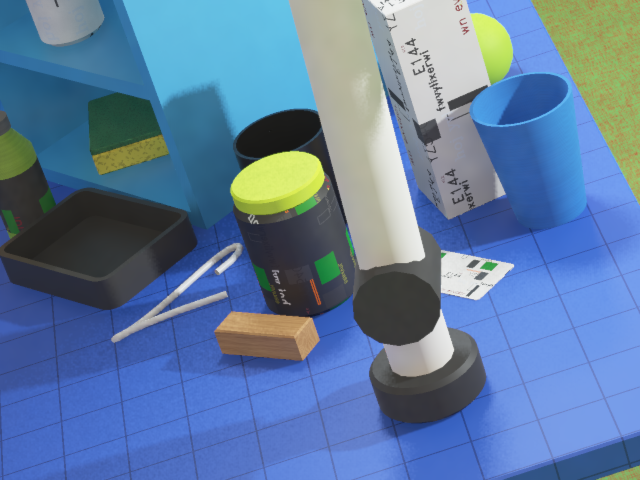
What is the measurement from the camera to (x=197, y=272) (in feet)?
7.40

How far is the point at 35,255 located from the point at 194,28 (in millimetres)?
279

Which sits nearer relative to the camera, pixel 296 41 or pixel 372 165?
pixel 372 165

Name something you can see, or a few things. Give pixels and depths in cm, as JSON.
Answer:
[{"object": "block", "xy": [267, 336], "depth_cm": 209.1}, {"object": "jar", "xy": [294, 234], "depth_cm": 209.6}]

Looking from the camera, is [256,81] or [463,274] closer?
[463,274]

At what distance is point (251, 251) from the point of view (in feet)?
6.98

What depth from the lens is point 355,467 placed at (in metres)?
1.94

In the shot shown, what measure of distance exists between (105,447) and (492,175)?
427 mm

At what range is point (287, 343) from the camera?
208.3cm

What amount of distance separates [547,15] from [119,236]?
1.72 meters

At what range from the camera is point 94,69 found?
91.63 inches

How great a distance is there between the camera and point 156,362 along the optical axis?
2.15 m

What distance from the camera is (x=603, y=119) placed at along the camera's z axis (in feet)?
11.87

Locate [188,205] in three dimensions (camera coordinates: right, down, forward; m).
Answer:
(-0.123, -0.032, 2.346)

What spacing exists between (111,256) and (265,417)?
1.176ft

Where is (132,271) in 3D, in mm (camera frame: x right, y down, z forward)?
(-169, 28, 2256)

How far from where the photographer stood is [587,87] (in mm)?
3715

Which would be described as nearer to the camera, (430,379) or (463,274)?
(430,379)
